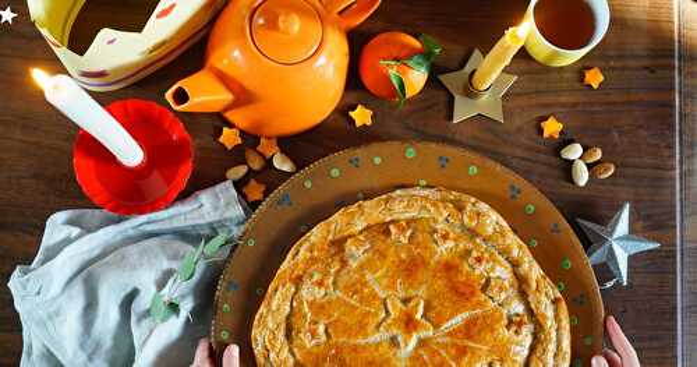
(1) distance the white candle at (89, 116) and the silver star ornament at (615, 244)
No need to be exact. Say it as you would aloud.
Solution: forty-seven centimetres
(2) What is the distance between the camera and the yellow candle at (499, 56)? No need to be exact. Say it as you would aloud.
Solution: ninety-four centimetres
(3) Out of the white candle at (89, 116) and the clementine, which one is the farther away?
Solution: the clementine
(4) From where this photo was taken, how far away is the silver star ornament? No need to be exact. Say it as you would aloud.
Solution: one hundred centimetres
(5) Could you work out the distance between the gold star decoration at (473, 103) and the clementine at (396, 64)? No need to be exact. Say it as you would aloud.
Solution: ten centimetres
